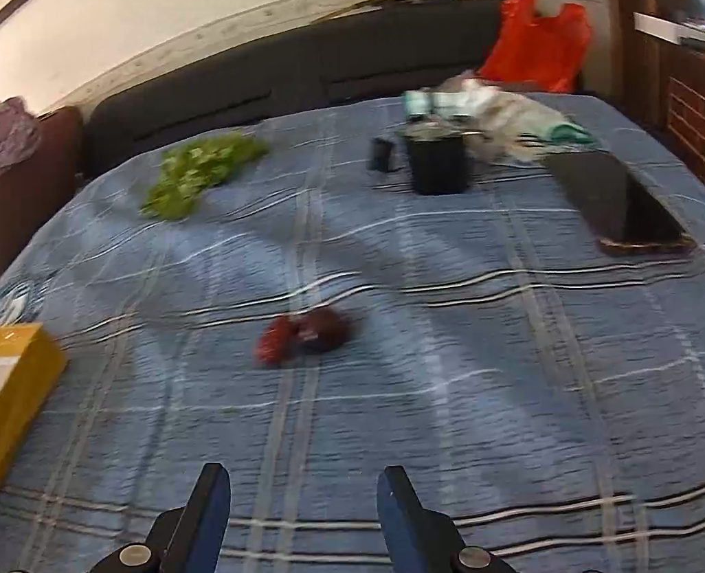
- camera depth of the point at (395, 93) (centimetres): 130.6
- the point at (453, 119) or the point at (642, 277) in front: point at (642, 277)
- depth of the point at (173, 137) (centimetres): 143.3
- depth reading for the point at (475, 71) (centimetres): 104.2
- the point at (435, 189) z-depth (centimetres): 35.4
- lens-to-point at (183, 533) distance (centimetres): 7.1
